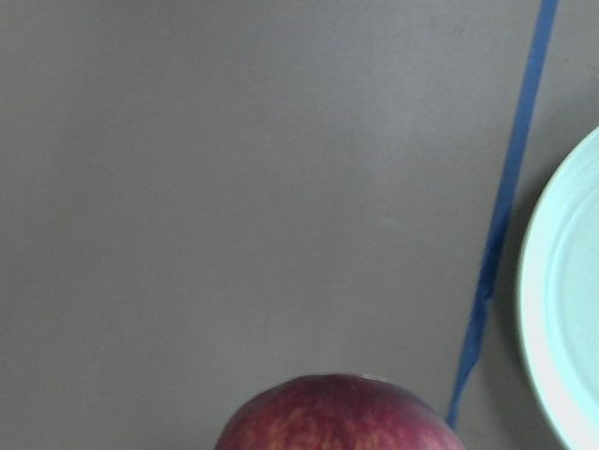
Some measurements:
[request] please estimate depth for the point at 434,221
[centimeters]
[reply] 31.6 centimeters
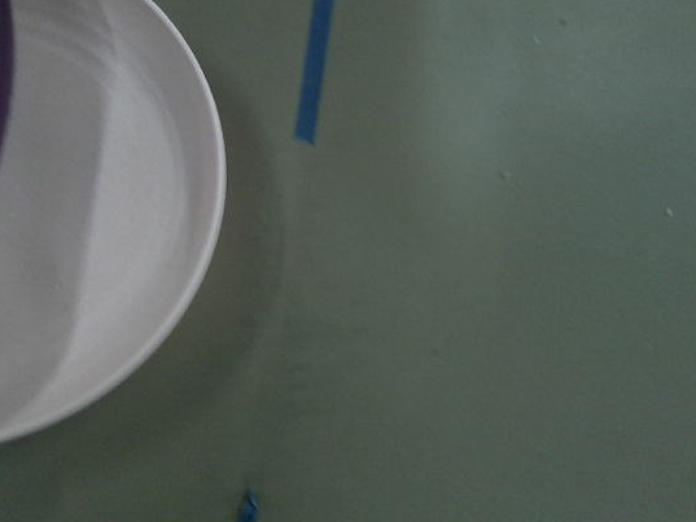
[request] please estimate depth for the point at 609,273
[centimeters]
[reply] 30.0 centimeters
